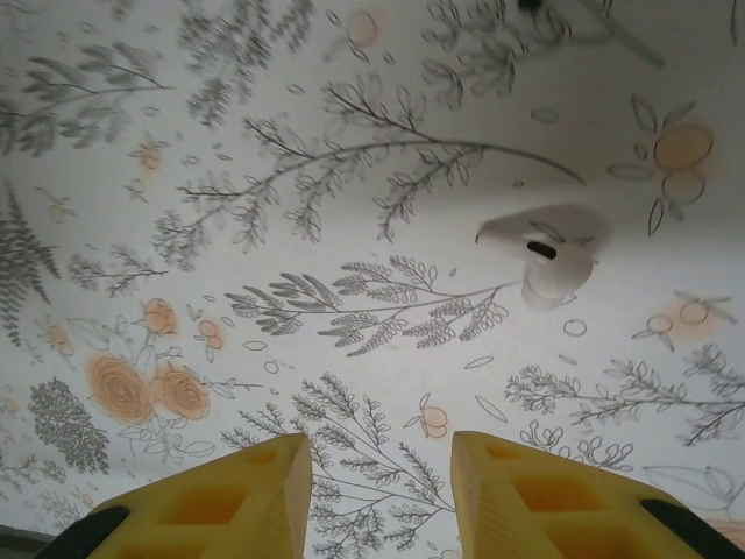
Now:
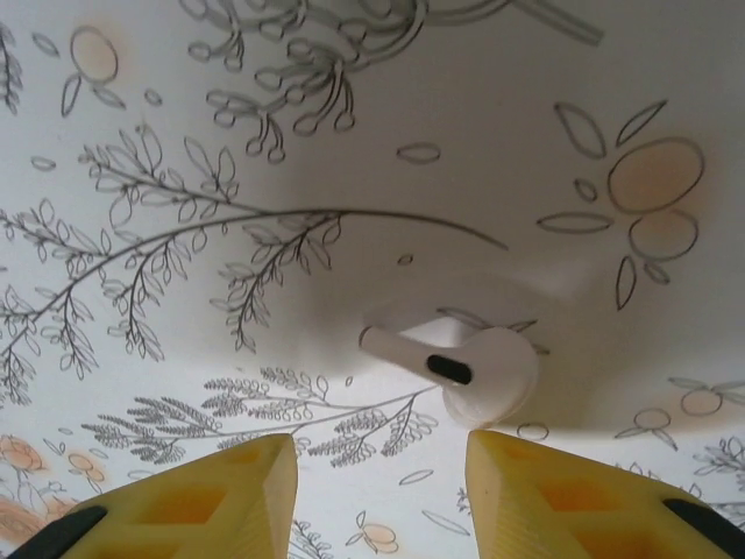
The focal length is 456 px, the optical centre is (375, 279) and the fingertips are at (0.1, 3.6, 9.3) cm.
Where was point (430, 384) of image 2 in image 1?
[510, 281]
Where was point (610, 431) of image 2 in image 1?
[629, 332]
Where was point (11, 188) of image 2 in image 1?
[264, 102]
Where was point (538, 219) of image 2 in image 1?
[608, 166]
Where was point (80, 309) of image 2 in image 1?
[272, 195]
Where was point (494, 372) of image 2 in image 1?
[559, 274]
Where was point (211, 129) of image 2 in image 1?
[418, 83]
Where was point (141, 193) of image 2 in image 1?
[355, 117]
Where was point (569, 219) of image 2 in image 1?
[627, 169]
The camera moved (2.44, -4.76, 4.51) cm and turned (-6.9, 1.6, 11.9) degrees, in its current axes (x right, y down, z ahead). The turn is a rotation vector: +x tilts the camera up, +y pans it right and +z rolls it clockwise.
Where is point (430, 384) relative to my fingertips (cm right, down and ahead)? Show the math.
Same point in image 1: (510, 281)
Lens distortion: small
Corrected for the turn = (510, 281) rotated by (6.9, -1.6, -11.9) degrees = (489, 200)
Disparity in y = 200 − 384 = -184 px
Pixels from centre = 200 − 279 = -79 px
Depth = (focal length × move down − pixels from centre × move ahead) / disparity = (456 × (-4.76) − (-79) × 4.51) / (-184) = (-2170.56 − (-356.29)) / (-184) = -1814.27 / (-184) = 9.9 cm
Right of the camera = (x − centre x) × depth / focal length = (430 − 375) × 9.9 / 456 = 1.2 cm
Down from the camera = (y − centre y) × depth / focal length = (384 − 279) × 9.9 / 456 = 2.3 cm
From the fingertips = (right, down, depth) − fingertips = (1.2, 2.3, 9.9) − (0.1, 3.6, 9.3) = (1.1, -1.3, 0.6) cm
If I closed now, would that point be between the fingertips? maybe
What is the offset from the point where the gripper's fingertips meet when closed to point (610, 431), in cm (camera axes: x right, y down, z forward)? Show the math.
Same point in image 1: (629, 332)
Lens distortion: small
Corrected for the turn = (629, 332) rotated by (6.9, -1.6, -11.9) degrees = (612, 226)
Disparity in y = 226 − 431 = -205 px
Pixels from centre = 226 − 279 = -53 px
Depth = (focal length × move down − pixels from centre × move ahead) / disparity = (456 × (-4.76) − (-53) × 4.51) / (-205) = (-2170.56 − (-239.03)) / (-205) = -1931.53 / (-205) = 9.4 cm
Right of the camera = (x − centre x) × depth / focal length = (610 − 375) × 9.4 / 456 = 4.8 cm
Down from the camera = (y − centre y) × depth / focal length = (431 − 279) × 9.4 / 456 = 3.1 cm
From the fingertips = (right, down, depth) − fingertips = (4.8, 3.1, 9.4) − (0.1, 3.6, 9.3) = (4.7, -0.5, 0.1) cm
If I closed now, would that point be between the fingertips? maybe
